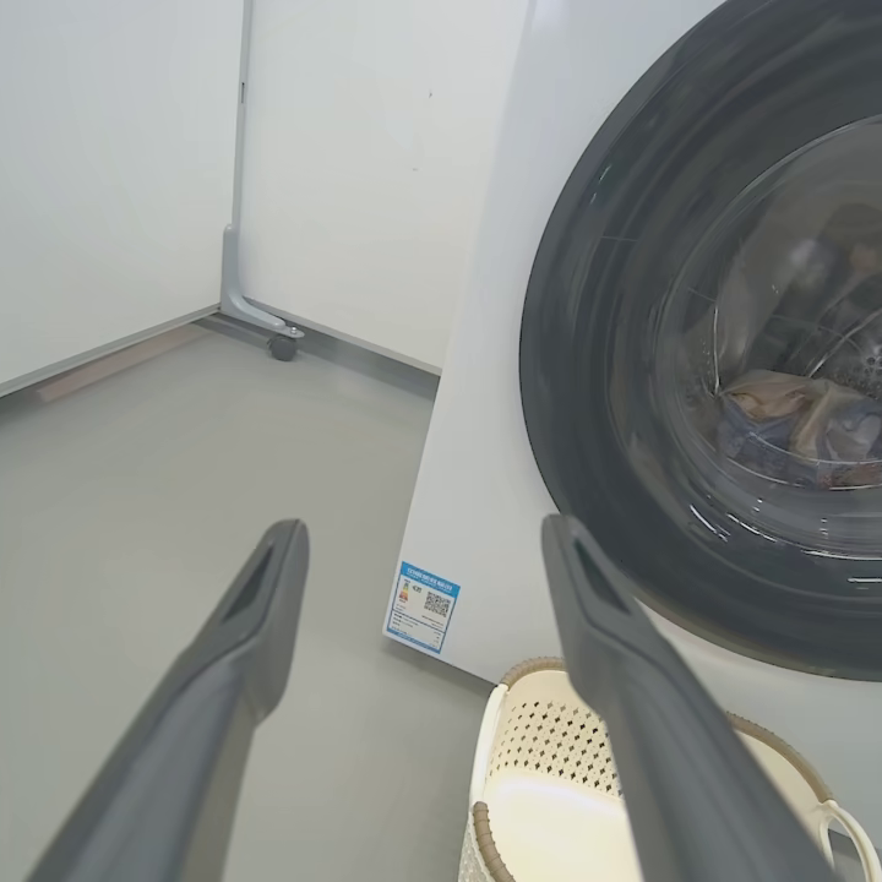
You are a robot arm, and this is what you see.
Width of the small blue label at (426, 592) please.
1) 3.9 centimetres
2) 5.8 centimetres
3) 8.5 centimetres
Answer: 2
